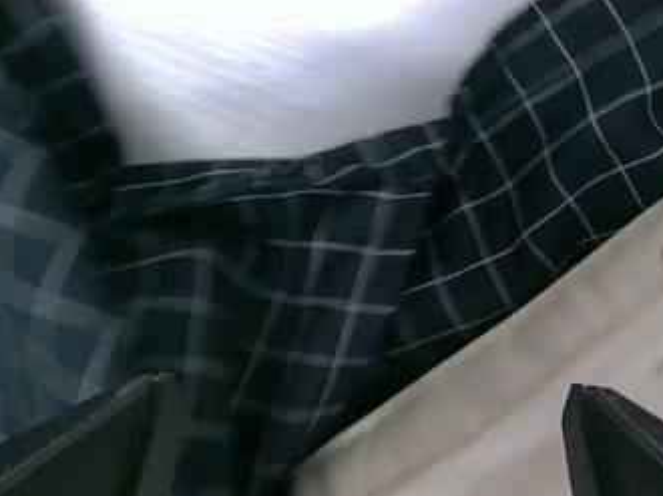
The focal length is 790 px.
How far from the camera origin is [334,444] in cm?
22.2

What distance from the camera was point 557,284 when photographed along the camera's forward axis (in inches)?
8.03

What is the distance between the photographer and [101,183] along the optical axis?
0.818 ft

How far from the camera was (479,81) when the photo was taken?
22.5 centimetres

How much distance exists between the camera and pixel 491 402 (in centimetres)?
20.0

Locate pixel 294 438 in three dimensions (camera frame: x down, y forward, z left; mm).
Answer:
(55, 224, 10)

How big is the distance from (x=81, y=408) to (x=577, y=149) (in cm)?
15.2

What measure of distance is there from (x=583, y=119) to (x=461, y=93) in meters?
0.035

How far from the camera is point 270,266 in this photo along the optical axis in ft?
0.777

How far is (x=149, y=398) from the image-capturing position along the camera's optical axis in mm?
145

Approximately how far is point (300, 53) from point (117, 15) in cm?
5.4

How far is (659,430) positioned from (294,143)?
6.24 inches

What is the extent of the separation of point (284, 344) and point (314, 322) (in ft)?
0.036

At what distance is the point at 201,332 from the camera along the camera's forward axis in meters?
0.227

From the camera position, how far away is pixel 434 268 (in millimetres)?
230

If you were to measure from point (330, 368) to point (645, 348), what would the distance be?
3.47 inches

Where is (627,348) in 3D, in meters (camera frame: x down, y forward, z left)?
(0.024, 0.182, -0.071)

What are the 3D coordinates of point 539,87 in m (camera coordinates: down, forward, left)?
(-0.045, 0.220, -0.058)
